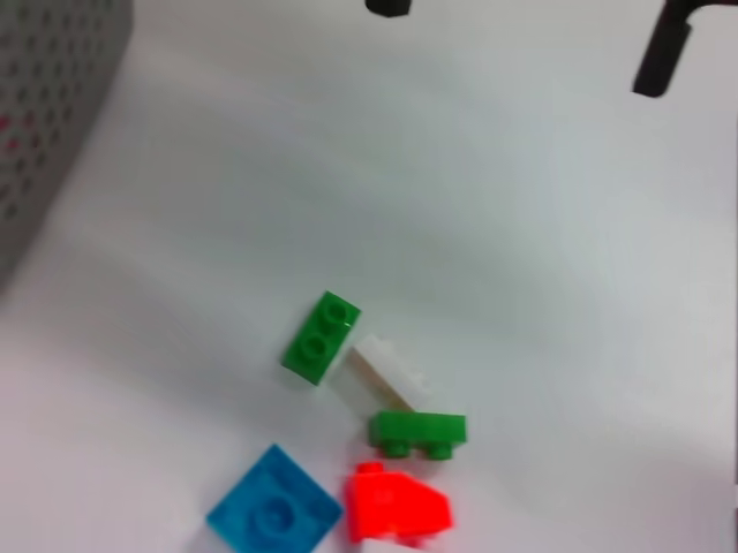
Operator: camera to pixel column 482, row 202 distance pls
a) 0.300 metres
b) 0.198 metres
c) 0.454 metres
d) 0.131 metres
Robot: a
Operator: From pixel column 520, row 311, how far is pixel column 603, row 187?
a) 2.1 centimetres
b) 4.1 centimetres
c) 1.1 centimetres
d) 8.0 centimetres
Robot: d
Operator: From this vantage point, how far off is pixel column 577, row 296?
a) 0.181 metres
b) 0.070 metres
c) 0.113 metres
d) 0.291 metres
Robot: d
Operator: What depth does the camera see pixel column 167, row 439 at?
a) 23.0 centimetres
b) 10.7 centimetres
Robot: a
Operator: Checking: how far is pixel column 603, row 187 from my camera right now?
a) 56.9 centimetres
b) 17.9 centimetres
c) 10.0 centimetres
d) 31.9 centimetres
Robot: d
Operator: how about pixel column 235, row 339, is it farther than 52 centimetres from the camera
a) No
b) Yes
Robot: a
